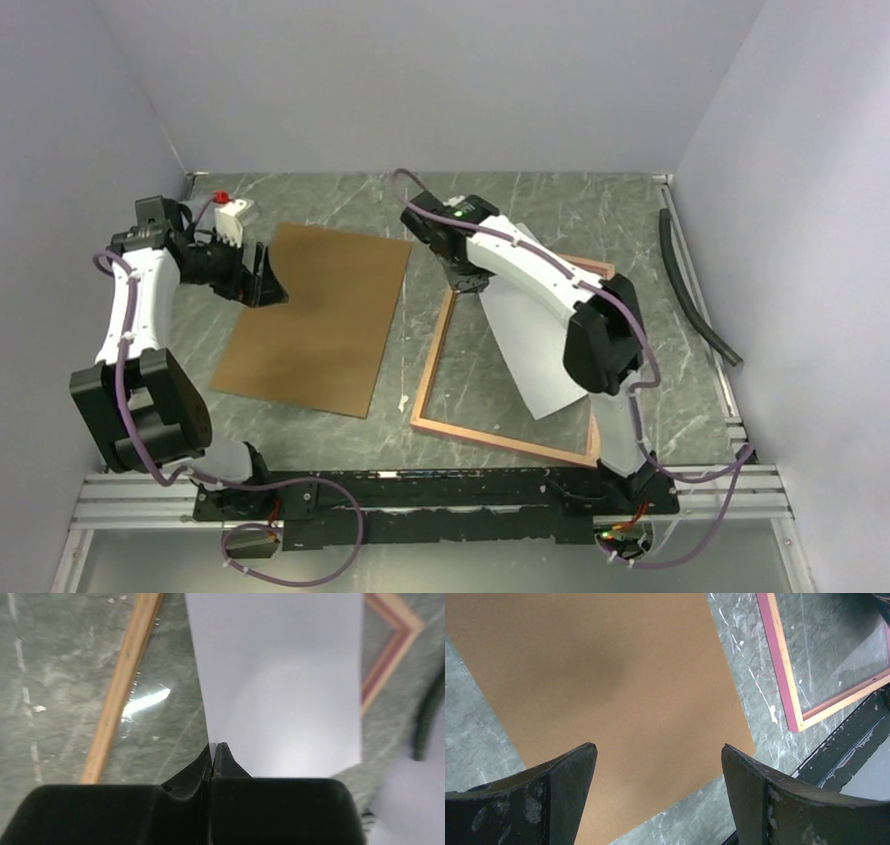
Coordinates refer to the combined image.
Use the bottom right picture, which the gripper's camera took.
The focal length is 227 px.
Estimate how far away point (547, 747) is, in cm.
26.9
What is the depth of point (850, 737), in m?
0.464
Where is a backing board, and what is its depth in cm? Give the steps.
Location: (602, 687)
Edge pixels: (505, 731), (709, 610)
Size in the image = sqrt((709 - 505)^2 + (731 - 610)^2) = 237 px
Physical size ≈ 30.6 cm
Depth = focal length * physical size / size in the image = 227 * 30.6 / 237 = 29.3 cm
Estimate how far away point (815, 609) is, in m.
0.403
